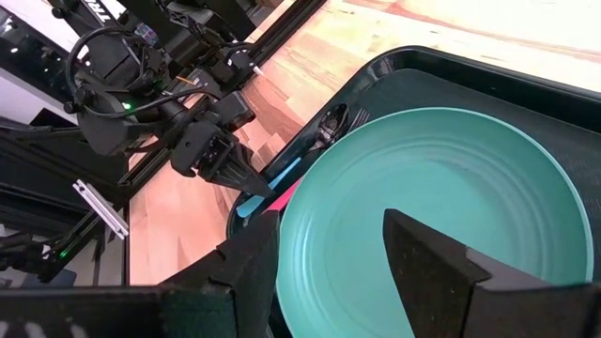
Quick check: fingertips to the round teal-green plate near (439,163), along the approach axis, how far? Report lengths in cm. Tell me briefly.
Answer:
About 18.6 cm.
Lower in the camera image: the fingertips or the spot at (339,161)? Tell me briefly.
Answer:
The fingertips are lower in the camera image.
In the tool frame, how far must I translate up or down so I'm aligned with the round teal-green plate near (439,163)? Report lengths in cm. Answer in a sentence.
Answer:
Go 4.4 cm down.
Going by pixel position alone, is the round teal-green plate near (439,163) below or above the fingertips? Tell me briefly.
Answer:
In the picture, the round teal-green plate near (439,163) is above the fingertips.
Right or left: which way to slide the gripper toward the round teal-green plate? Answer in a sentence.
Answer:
I'm going with right.
